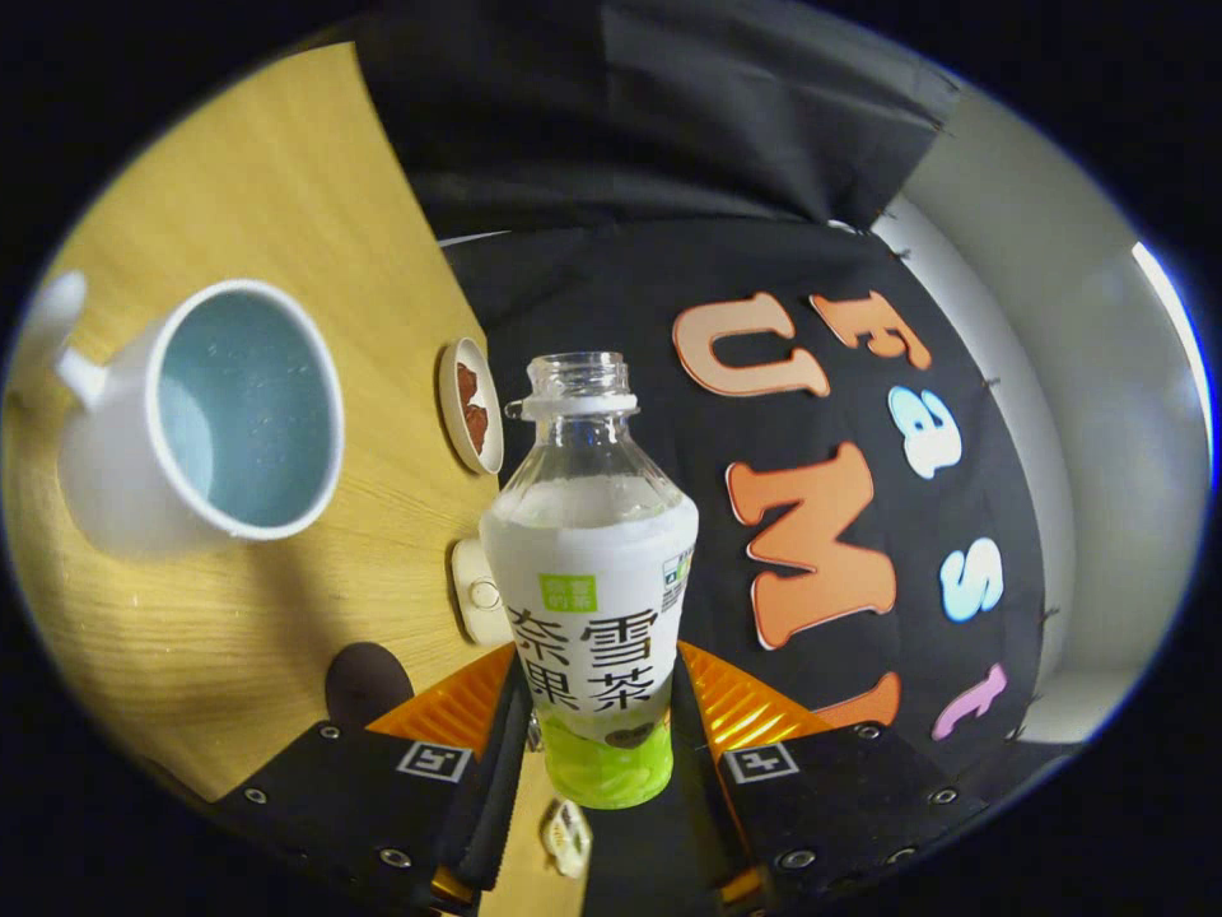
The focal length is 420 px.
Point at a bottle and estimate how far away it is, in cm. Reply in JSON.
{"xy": [589, 524], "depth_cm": 8.5}
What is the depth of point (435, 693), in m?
0.10
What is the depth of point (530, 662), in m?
0.10
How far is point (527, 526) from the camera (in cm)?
8.8
